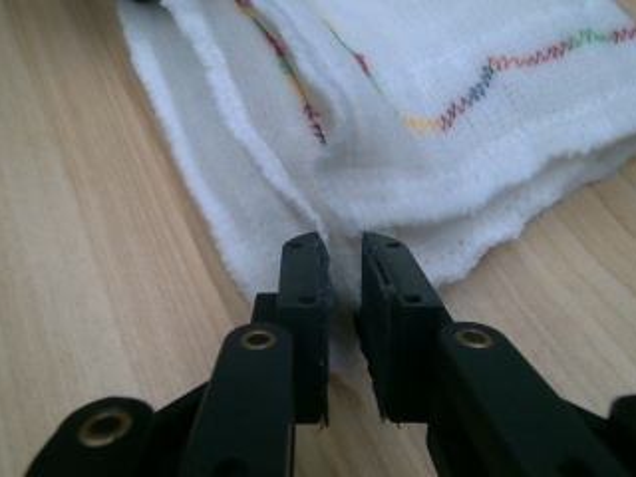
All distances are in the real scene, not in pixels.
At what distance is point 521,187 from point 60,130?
0.141 metres

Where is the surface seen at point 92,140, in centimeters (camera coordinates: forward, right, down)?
(13.7, -7.3, -3.2)

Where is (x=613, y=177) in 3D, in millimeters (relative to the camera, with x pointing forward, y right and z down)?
(142, 96, -20)

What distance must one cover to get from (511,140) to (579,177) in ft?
0.095

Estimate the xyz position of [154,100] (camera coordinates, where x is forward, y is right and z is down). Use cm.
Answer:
(13.0, -5.0, -4.2)

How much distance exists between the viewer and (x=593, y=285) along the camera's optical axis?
0.412 feet

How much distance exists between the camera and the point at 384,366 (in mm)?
76

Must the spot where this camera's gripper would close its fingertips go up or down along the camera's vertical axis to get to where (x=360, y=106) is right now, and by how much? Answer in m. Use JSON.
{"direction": "up", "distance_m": 0.037}

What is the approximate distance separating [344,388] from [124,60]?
0.135m

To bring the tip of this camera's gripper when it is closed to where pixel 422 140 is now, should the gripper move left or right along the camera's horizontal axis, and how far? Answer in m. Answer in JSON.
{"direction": "right", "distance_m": 0.020}

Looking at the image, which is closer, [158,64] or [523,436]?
[523,436]

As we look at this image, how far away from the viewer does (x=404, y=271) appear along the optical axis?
0.081m

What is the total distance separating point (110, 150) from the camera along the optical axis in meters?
0.136

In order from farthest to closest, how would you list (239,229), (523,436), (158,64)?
(158,64), (239,229), (523,436)

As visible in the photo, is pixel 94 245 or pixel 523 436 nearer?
pixel 523 436

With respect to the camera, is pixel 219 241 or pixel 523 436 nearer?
pixel 523 436

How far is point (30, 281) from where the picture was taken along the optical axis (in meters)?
0.117

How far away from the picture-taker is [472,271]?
11.2 cm

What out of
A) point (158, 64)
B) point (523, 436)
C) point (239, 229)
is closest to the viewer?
point (523, 436)

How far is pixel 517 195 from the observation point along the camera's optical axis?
0.370 ft

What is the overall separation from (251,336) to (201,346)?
5.1 cm

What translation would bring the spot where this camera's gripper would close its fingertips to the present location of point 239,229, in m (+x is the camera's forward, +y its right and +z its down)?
(-0.009, -0.024, -0.009)

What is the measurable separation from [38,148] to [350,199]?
0.105 metres

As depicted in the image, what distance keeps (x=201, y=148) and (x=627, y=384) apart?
0.129m

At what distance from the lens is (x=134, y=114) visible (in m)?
0.142

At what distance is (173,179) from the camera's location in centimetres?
12.9

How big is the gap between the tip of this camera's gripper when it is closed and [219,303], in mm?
34
